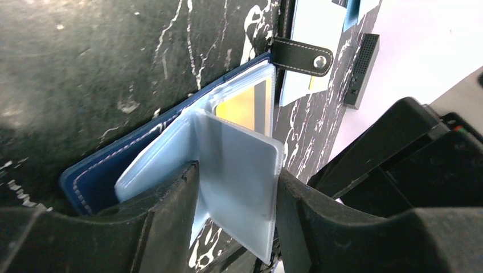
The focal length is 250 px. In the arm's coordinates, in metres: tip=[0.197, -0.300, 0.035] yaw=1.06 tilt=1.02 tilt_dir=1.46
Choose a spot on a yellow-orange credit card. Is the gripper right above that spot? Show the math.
Yellow-orange credit card: pixel (245, 110)
Where the gripper would land: (200, 154)
Error right in the picture ≈ 0.035 m
Error up in the picture ≈ 0.022 m
Picture right, in the arm's axes = (cos(yaw), sin(yaw)) = (cos(1.06), sin(1.06)) = (0.489, 0.872)
Picture up, in the arm's axes = (-sin(yaw), cos(yaw)) = (-0.872, 0.489)
Move = error right × picture right + error up × picture up = 0.035 × (0.489, 0.872) + 0.022 × (-0.872, 0.489) = (-0.002, 0.041) m
Target = tip + move = (0.197, -0.300) + (-0.002, 0.041) = (0.195, -0.259) m
Distance to move = √((-0.002)² + 0.041²) = 0.041 m
Lined up (within 0.02 m)? 0.041 ≥ 0.02, so no
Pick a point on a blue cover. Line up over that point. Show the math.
Blue cover: pixel (89, 178)
Where the gripper would land: (200, 154)
Error right in the picture ≈ -0.068 m
Error up in the picture ≈ 0.028 m, ignoring height (the point only appears below the landing spot because of the viewpoint)
Picture right, in the arm's axes = (cos(yaw), sin(yaw)) = (cos(1.06), sin(1.06)) = (0.489, 0.872)
Picture up, in the arm's axes = (-sin(yaw), cos(yaw)) = (-0.872, 0.489)
Move = error right × picture right + error up × picture up = -0.068 × (0.489, 0.872) + 0.028 × (-0.872, 0.489) = (-0.058, -0.046) m
Target = tip + move = (0.197, -0.300) + (-0.058, -0.046) = (0.139, -0.346) m
Distance to move = √((-0.058)² + (-0.046)²) = 0.074 m
Lined up to begin with (within 0.02 m)? 0.074 ≥ 0.02, so no
